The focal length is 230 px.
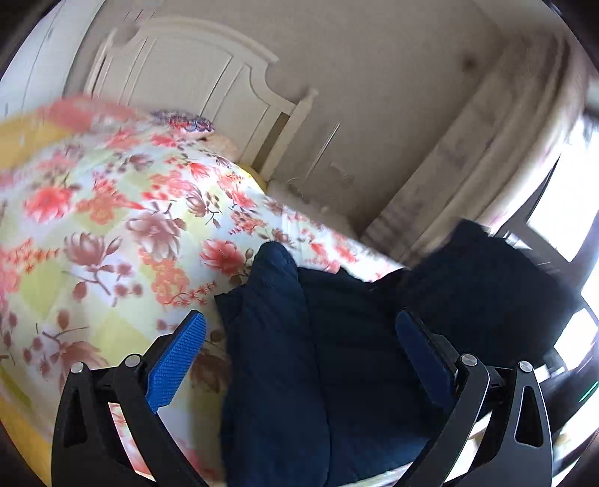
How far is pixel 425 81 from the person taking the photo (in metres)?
0.93

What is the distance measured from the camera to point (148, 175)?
0.933ft

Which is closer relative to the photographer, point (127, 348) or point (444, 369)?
point (444, 369)

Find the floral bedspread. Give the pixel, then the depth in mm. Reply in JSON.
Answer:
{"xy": [112, 232], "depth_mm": 190}

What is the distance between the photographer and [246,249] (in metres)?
0.38

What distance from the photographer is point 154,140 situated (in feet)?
1.20

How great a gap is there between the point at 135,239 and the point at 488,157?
1.20m

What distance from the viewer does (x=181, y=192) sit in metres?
0.32

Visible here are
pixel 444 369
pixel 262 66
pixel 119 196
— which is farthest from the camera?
pixel 262 66

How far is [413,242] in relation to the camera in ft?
3.33

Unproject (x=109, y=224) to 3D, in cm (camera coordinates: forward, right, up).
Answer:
(19.2, -21.8, 2.7)

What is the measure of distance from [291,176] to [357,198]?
0.42 m

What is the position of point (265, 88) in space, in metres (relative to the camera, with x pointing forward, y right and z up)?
(0.974, -0.192, 0.814)

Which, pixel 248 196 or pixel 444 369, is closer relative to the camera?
pixel 444 369

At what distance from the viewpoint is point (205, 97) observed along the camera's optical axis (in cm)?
95.3

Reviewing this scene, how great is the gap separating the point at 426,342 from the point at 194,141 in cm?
59.1

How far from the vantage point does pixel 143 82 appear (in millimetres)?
819

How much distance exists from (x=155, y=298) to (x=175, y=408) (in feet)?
0.37
